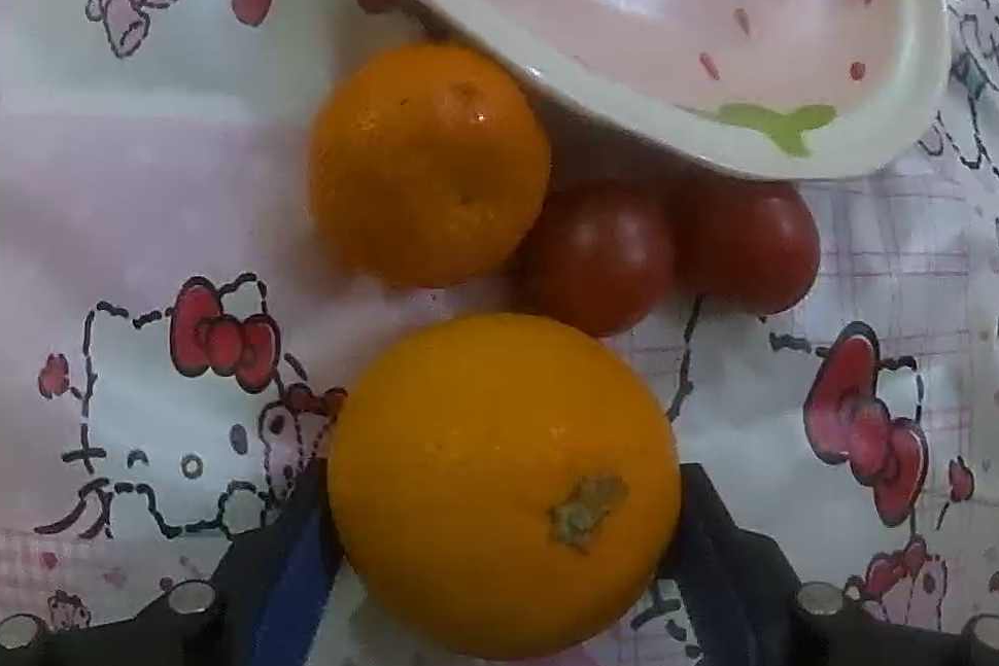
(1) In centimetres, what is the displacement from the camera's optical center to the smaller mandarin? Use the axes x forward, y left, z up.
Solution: 9.9, 1.2, 2.3
